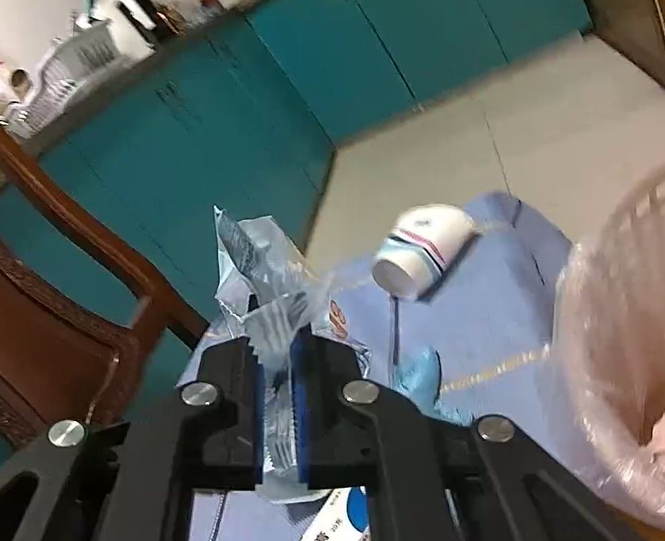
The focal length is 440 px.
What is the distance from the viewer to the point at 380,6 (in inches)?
56.33

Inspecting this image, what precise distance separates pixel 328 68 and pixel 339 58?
0.215ft

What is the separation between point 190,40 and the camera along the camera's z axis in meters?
1.173

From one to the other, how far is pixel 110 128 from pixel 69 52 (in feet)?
0.893

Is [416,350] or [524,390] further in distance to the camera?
[416,350]

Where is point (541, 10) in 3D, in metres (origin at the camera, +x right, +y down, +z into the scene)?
(0.847, -0.944, 1.325)

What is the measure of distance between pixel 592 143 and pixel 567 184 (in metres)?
0.173

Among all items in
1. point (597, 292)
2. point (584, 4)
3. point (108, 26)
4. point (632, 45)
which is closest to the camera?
point (597, 292)

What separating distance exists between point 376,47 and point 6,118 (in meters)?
1.367

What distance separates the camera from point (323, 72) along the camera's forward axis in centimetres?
165.4

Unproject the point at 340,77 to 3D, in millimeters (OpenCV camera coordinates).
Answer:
(44, -782, 1661)

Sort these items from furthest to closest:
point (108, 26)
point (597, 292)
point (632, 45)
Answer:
point (632, 45) > point (108, 26) > point (597, 292)

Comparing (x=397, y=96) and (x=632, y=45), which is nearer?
(x=632, y=45)

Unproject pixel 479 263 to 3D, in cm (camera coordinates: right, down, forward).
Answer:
(13.3, -0.4, 38.2)

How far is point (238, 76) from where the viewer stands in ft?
4.474

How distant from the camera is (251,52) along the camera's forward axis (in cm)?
149.2

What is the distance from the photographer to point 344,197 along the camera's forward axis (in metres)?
1.598

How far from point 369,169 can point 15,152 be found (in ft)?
4.458

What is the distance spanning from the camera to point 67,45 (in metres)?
0.834

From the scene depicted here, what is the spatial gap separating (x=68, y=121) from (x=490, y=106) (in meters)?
1.374

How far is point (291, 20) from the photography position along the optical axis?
1514 millimetres

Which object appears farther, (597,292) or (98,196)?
(98,196)

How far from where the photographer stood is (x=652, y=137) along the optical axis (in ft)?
2.907
